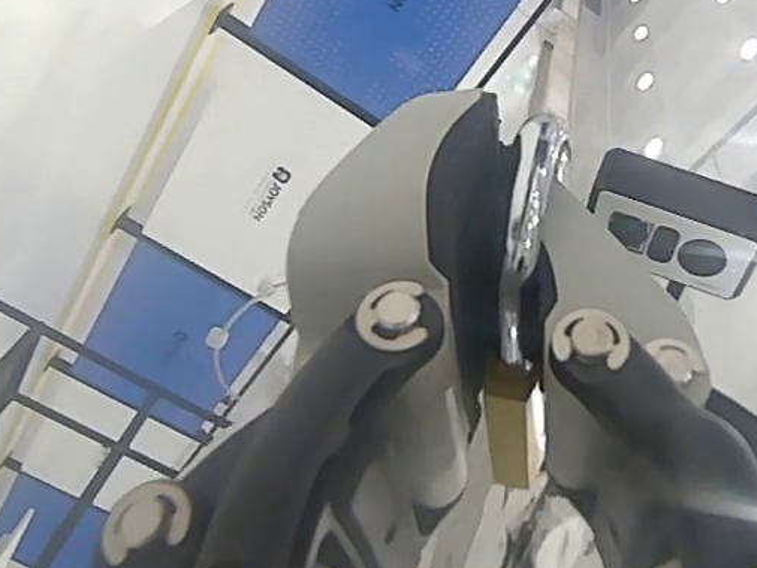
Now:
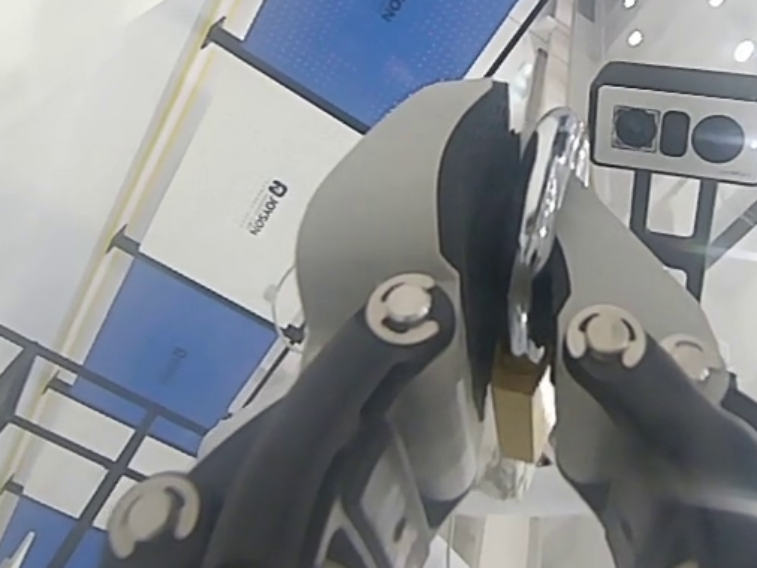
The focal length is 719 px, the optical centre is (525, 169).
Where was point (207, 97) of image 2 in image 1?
[213, 82]
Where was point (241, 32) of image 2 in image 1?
[249, 18]
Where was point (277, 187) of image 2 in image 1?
[281, 173]
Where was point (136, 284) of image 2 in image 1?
[139, 266]
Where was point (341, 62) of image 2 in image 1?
[348, 50]
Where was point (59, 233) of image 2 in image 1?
[64, 214]
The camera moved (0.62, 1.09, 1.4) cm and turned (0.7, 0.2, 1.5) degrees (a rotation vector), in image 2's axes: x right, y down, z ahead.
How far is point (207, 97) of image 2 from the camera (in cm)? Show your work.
Match in image 1: (213, 82)
Lens distortion: small
With the camera's turn undone = (213, 82) rotated by (-0.7, -0.2, -1.5) degrees = (208, 99)
Disparity in y = 99 - 97 = 2 px, too small to triangulate
Estimated depth ≈ 374.5 cm
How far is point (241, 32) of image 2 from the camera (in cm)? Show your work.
Match in image 1: (249, 18)
Lens distortion: small
With the camera's turn undone = (249, 18) rotated by (-0.7, -0.2, -1.5) degrees = (243, 34)
Disparity in x = 243 - 241 = 2 px, too small to triangulate
Estimated depth ≈ 344.4 cm
